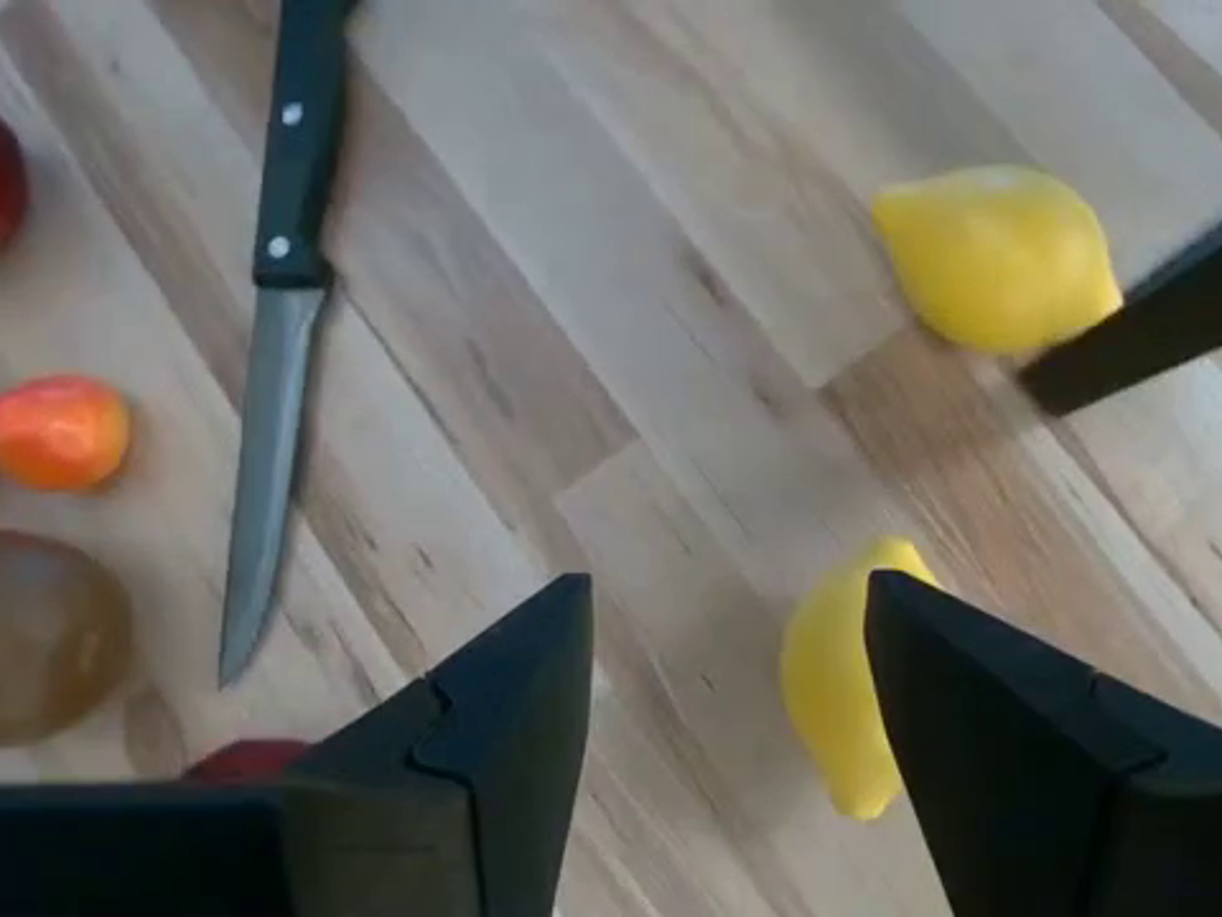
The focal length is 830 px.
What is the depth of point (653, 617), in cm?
21.8
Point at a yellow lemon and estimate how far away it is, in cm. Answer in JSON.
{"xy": [991, 230], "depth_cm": 19.2}
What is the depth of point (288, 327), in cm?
23.0
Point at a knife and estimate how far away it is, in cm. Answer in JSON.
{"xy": [306, 92], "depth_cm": 23.4}
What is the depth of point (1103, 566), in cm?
21.3
